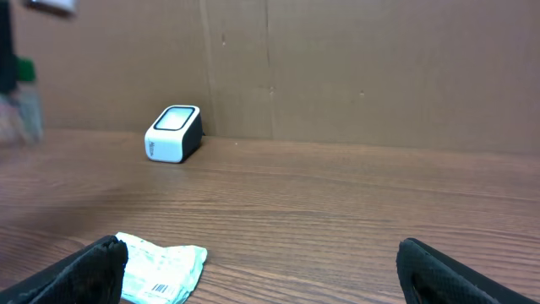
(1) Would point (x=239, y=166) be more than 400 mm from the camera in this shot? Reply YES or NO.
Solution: YES
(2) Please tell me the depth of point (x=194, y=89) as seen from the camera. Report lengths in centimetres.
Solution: roughly 66.1 cm
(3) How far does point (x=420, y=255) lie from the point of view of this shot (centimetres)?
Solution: roughly 8.5 cm
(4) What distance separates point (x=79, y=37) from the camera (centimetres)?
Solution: roughly 68.7 cm
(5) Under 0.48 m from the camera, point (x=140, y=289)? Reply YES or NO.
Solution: YES
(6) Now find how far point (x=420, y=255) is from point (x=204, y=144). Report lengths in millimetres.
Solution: roughly 604 mm
